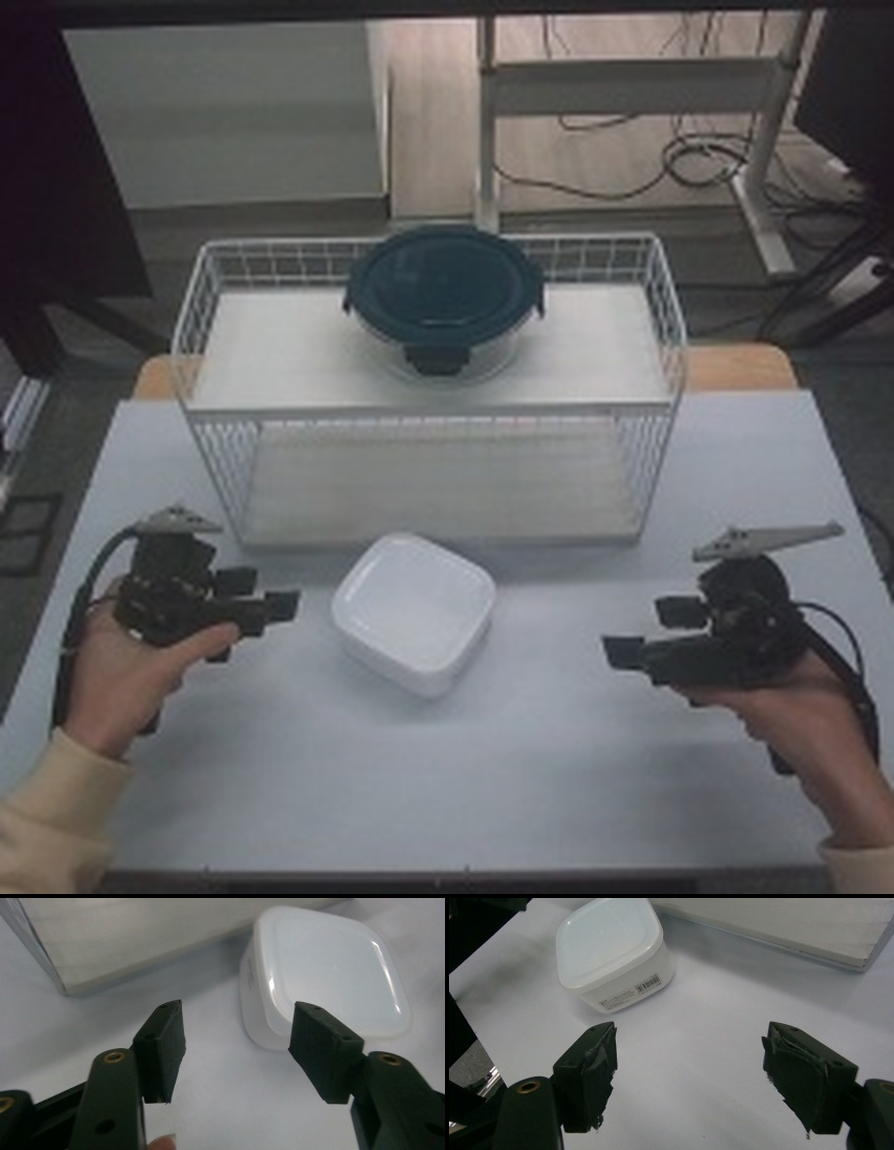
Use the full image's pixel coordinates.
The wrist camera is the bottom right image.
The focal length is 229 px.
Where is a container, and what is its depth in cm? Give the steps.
Position in the image: (608, 956)
Edges: (560, 978), (661, 928)
Apparent size = √((661 - 560)² + (978 - 928)²) = 113 px
True size ≈ 11.0 cm
Depth = focal length · true size / apparent size = 229 · 11.0 / 113 = 22.3 cm
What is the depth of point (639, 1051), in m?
0.235
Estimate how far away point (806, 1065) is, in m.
0.073
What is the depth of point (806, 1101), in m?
0.074
